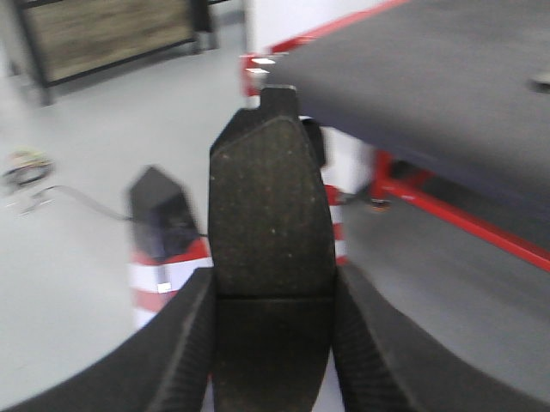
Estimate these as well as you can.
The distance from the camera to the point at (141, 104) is 8.3 ft.
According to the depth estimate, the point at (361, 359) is 0.3 ft from the camera.
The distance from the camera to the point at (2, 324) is 4.4 ft.
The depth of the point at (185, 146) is 7.1 ft.
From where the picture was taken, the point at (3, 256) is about 5.2 ft away.
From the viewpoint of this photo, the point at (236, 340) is 0.4 ft away.
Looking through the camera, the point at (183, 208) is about 2.7 ft away.
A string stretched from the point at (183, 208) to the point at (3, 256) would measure 3.7 ft.
